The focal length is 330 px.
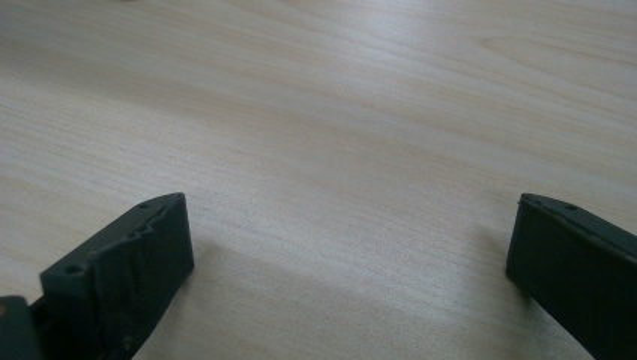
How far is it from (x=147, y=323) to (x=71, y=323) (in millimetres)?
18

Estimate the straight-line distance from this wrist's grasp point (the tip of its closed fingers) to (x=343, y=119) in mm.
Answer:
32

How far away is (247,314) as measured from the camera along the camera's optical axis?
0.10 metres

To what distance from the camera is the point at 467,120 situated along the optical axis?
12.4 cm

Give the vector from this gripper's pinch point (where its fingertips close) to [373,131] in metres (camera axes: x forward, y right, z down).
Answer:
(0.010, 0.012, -0.025)

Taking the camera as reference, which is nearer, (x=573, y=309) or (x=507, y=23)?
(x=573, y=309)

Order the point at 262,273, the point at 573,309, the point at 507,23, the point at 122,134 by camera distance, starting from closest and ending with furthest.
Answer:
the point at 573,309 → the point at 262,273 → the point at 122,134 → the point at 507,23

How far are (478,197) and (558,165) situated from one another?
34 mm

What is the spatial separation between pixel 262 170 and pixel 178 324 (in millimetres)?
54

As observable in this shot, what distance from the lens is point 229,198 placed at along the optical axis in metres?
0.11

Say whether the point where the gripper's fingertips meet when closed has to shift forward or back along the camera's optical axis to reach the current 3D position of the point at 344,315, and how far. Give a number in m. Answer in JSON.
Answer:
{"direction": "back", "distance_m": 0.018}

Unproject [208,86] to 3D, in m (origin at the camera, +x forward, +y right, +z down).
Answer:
(0.131, -0.044, -0.038)

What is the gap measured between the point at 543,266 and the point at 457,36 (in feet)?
0.36

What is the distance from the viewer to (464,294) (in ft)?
0.32

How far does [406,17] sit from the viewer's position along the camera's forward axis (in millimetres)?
149

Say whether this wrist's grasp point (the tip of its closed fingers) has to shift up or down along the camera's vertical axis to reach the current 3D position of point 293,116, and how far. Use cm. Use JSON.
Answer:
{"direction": "up", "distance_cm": 3.1}

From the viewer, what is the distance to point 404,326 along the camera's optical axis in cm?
9.4

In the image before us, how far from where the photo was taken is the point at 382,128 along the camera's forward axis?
12.3 cm

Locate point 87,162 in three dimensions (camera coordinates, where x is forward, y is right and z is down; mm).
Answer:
(116, -82, -6)

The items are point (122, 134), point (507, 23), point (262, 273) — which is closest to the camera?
point (262, 273)

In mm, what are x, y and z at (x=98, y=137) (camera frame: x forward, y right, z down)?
(120, -82, -16)

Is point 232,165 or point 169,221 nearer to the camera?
point 169,221

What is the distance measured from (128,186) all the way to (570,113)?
0.17 metres

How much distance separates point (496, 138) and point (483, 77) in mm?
30

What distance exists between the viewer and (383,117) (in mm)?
125

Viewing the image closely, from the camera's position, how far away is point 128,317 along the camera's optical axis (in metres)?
0.06
